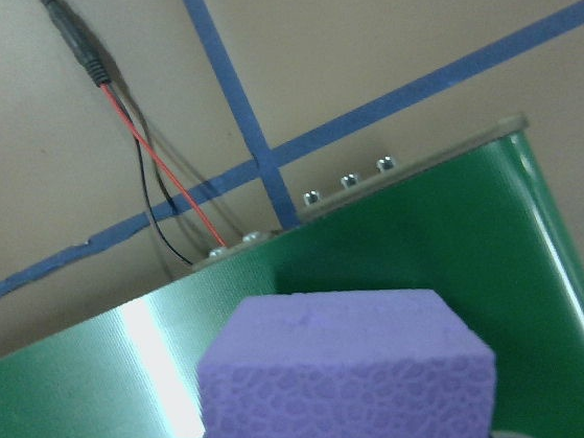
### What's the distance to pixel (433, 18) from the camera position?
22.3 centimeters.

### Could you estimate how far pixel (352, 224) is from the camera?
16.6 centimeters.

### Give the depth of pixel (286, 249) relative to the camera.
17.0 centimeters.

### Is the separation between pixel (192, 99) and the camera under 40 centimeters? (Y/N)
Y.

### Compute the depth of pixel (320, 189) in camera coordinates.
23.6 centimeters.

